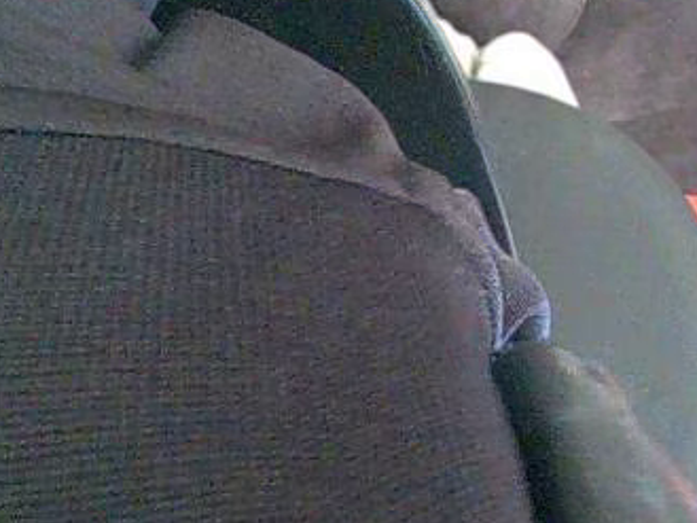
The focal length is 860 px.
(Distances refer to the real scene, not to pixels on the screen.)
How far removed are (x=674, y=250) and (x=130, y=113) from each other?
424 mm

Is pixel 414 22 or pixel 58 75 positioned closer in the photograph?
pixel 58 75

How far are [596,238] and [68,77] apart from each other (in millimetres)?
405

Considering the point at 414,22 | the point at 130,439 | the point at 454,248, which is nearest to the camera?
the point at 130,439

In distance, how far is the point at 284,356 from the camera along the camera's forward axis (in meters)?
0.06

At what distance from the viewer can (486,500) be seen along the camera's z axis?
6.0 centimetres

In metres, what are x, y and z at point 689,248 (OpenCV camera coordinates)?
(0.181, -0.006, 0.455)

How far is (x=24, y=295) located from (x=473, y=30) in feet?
3.22

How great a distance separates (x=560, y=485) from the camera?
65 mm

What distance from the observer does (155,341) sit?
6.1 centimetres

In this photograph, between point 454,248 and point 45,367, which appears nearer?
point 45,367

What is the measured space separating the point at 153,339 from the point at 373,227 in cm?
2.3

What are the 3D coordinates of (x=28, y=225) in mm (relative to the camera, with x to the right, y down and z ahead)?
(-24, -3, 64)

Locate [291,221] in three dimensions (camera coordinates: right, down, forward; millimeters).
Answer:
(-5, -3, 71)

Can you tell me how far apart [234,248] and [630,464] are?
0.116ft

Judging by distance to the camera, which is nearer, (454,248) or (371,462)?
(371,462)

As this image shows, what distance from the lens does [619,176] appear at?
46.2cm

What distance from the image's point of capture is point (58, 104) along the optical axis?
72 millimetres

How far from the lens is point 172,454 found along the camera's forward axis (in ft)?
0.19

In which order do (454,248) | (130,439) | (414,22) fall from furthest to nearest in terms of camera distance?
(414,22)
(454,248)
(130,439)

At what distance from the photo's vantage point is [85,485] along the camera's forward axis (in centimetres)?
5.5

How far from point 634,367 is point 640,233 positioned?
0.238 feet

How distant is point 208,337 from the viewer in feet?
0.20
